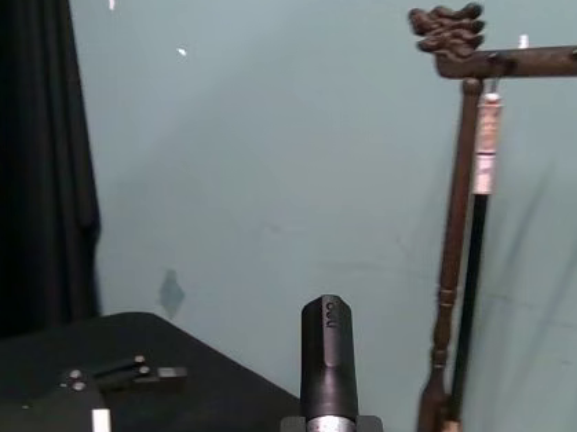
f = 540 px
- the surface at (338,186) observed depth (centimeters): 52.7
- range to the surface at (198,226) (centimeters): 70.7
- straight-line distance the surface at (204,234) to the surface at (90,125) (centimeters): 34.3
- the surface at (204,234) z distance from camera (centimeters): 70.2
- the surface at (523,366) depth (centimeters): 40.0
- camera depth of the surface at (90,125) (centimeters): 90.8
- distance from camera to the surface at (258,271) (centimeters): 63.0
